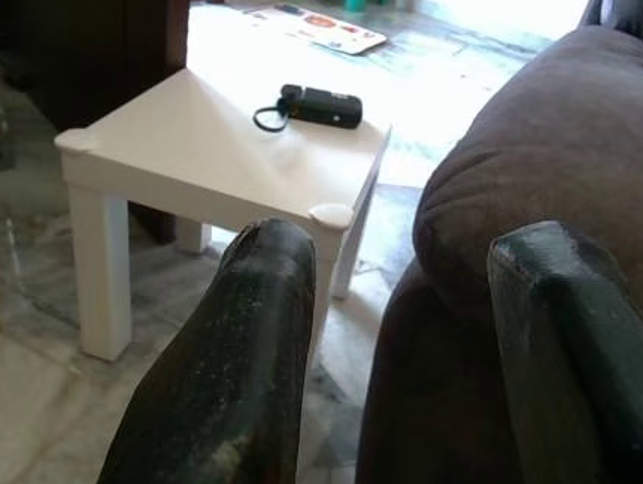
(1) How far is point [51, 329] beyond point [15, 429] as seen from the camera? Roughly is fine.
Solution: How much farther point [51, 329] is than point [15, 429] from the camera: 13 centimetres.
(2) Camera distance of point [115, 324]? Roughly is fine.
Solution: Point [115, 324] lies at roughly 85 centimetres from the camera.
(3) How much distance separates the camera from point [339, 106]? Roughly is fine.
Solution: In camera coordinates, point [339, 106] has a depth of 84 centimetres.
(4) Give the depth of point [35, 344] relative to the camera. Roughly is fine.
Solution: From the look of it, point [35, 344] is 89 centimetres from the camera.
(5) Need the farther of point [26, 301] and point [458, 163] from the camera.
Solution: In this photo, of point [26, 301] and point [458, 163], the more distant one is point [26, 301].
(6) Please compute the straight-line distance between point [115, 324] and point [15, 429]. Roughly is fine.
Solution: The estimated distance from point [15, 429] to point [115, 324] is 17 centimetres.
